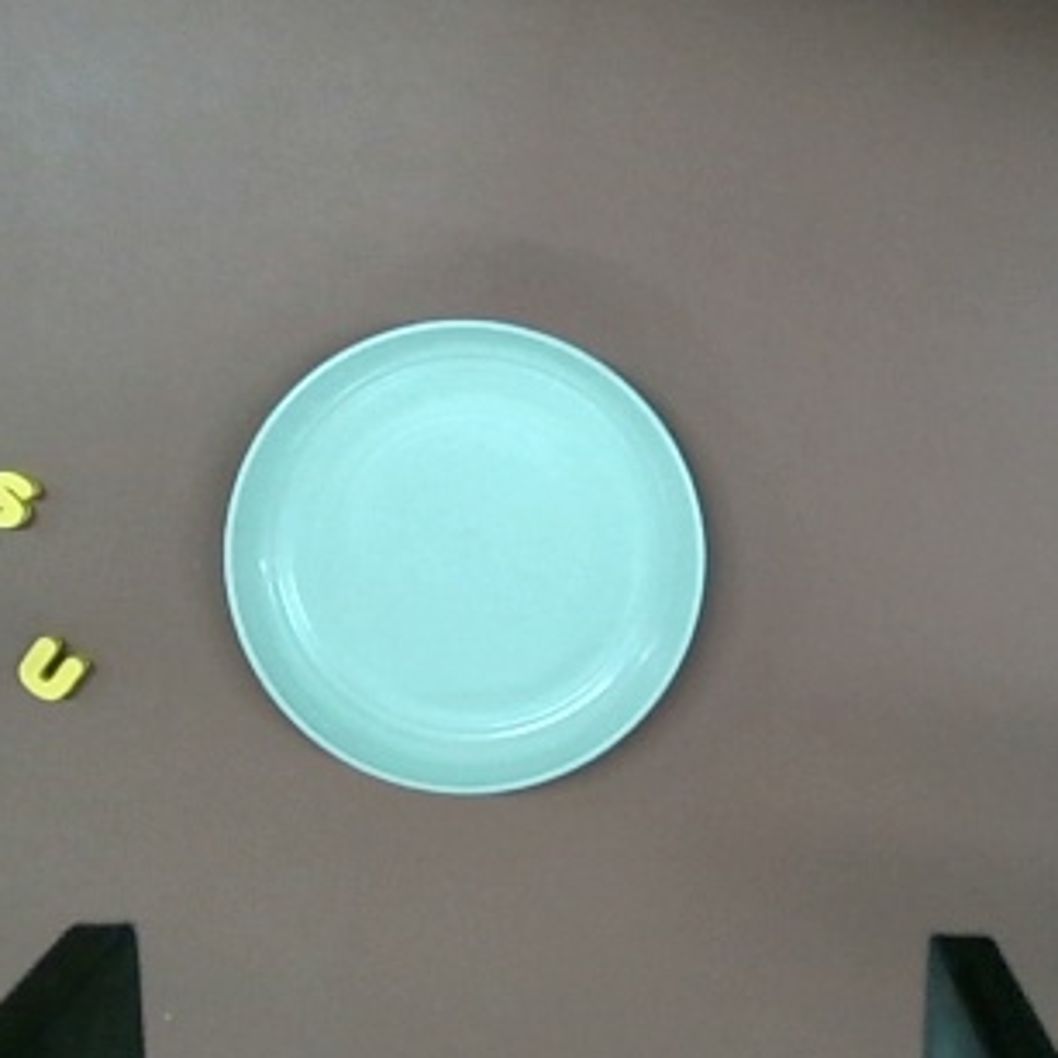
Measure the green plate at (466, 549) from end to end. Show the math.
Physical span ≈ 19.8 cm
Edge pixels: (296, 389), (632, 725)
Span in pixels = sqrt((632 - 296)^2 + (725 - 389)^2) = 475 px
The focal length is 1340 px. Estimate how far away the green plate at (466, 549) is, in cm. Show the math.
Depth = focal length * physical span / span in pixels = 1340 * 19.8 / 475 = 55.9 cm
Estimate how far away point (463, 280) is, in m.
0.567
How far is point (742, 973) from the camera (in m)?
0.593
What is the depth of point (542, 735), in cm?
57.1
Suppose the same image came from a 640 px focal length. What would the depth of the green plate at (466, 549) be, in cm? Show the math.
Depth = focal length * physical span / span in pixels = 640 * 19.8 / 475 = 26.7 cm
